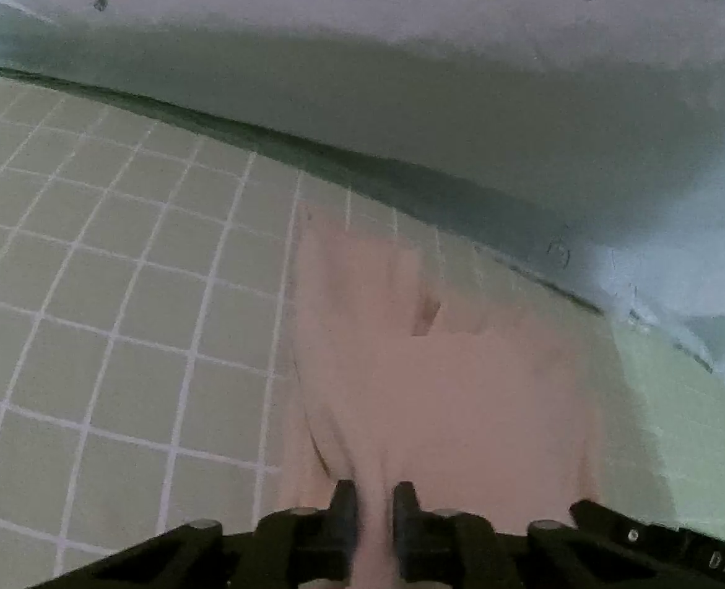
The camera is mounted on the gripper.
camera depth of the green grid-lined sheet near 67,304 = 18.1 centimetres
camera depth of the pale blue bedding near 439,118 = 29.3 centimetres
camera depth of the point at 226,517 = 15.8 centimetres
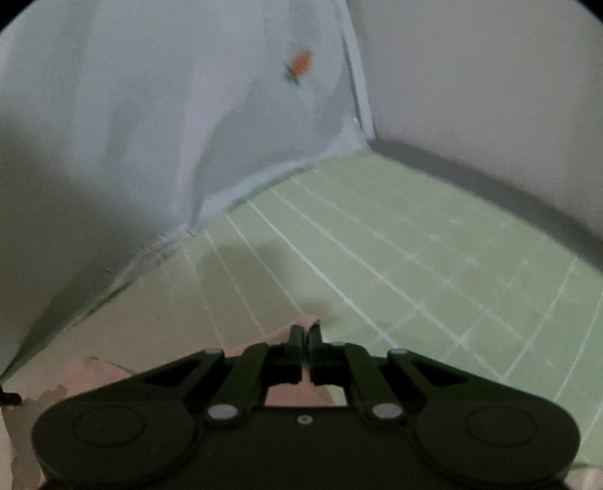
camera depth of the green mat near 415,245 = 24.8 centimetres
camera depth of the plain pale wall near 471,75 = 24.9 centimetres
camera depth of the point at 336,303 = 22.4 centimetres
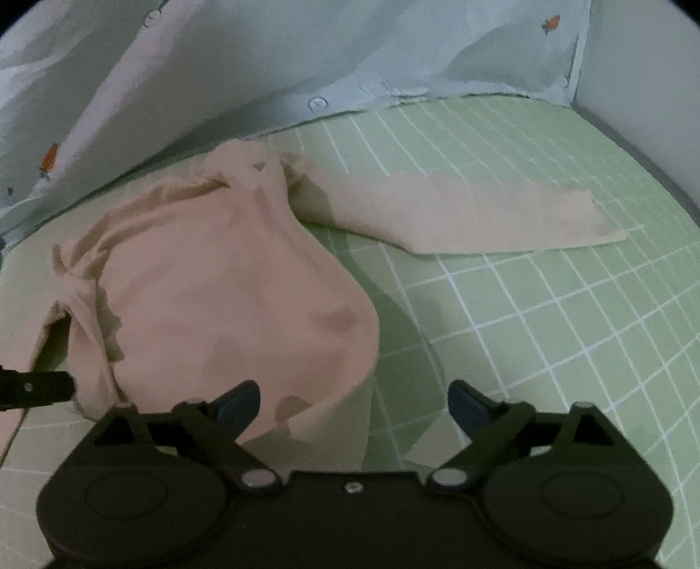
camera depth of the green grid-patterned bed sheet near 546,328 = 19.2 centimetres
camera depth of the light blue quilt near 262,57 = 29.6 centimetres
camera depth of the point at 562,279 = 21.4 centimetres
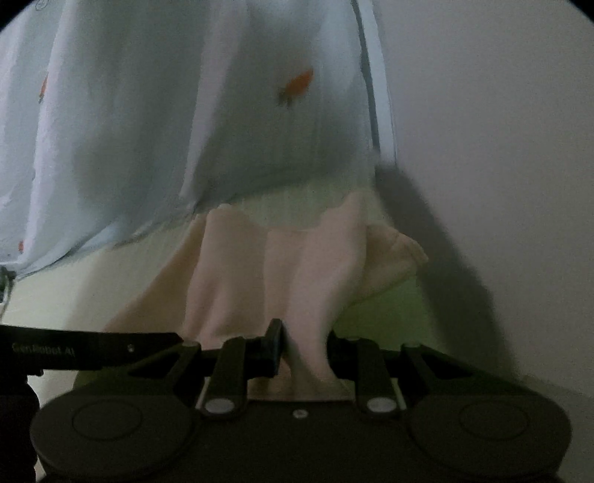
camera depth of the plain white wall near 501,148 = 14.9 centimetres
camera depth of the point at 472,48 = 13.2 centimetres
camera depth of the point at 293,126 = 40.3 centimetres
